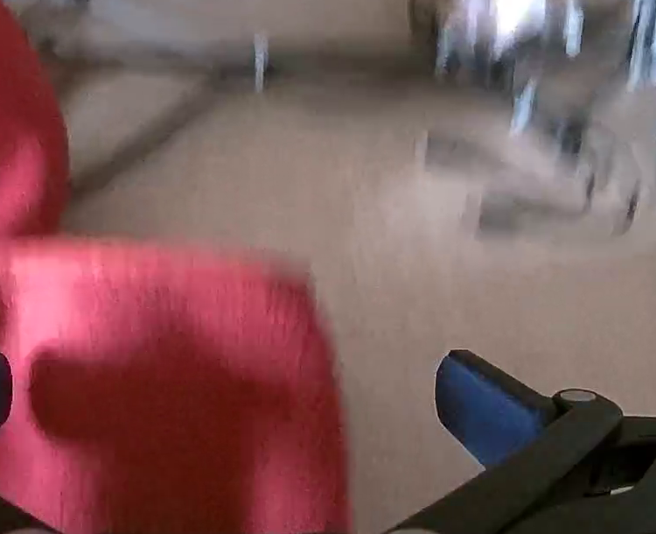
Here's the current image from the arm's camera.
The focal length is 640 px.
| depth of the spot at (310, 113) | 32 cm. |
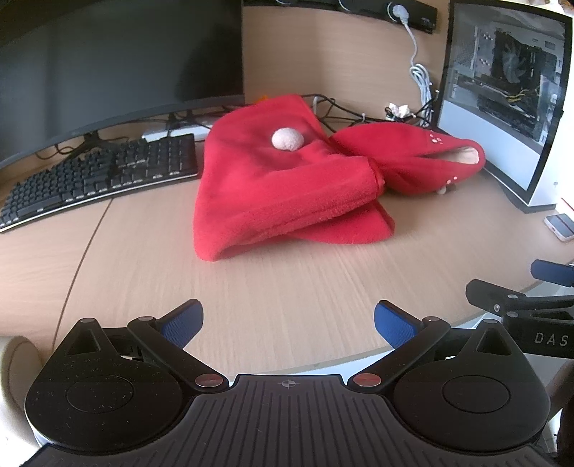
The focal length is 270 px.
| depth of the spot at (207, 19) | 33 cm. |
